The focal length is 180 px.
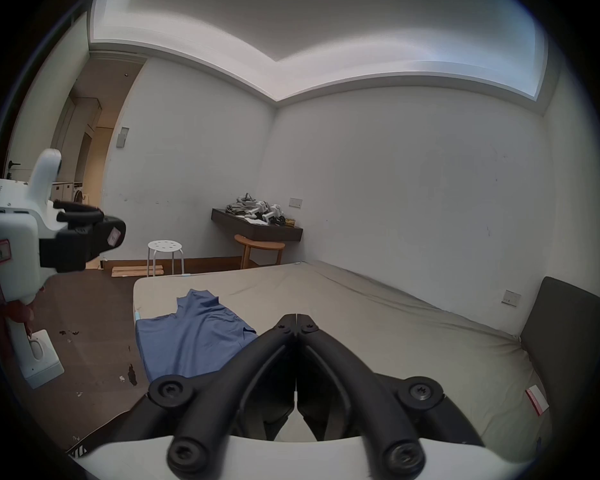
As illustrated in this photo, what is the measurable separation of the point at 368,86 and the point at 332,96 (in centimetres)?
45.8

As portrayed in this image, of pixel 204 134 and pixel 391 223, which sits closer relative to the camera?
pixel 391 223

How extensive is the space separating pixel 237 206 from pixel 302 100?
1609 millimetres

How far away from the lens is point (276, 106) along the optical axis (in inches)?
85.32

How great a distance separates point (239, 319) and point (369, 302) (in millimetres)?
758

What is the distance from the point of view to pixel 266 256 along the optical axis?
2.115 metres

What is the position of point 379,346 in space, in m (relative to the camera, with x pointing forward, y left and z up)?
(0.612, -0.321, -0.431)

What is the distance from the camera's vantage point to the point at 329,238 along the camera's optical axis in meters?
1.687

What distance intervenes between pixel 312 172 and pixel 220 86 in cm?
161.1

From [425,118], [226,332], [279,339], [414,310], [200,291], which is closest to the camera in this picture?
[279,339]

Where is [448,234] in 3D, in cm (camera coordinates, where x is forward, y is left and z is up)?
(103.0, -107.4, 3.8)

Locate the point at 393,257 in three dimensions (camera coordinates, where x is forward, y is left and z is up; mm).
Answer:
(1307, -732, -136)

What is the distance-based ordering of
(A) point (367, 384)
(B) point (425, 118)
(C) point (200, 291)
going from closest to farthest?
(A) point (367, 384)
(C) point (200, 291)
(B) point (425, 118)

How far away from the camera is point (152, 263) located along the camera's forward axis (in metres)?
1.548

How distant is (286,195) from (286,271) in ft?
3.533

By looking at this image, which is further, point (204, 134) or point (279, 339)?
point (204, 134)

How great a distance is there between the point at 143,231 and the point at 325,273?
1886mm

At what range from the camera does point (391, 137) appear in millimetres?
1278

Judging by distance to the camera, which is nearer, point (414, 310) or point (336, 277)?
point (414, 310)

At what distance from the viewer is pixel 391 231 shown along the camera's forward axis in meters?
1.322

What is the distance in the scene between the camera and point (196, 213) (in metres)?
1.883

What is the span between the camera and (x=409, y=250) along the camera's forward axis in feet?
4.024

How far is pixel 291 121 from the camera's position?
2028 millimetres
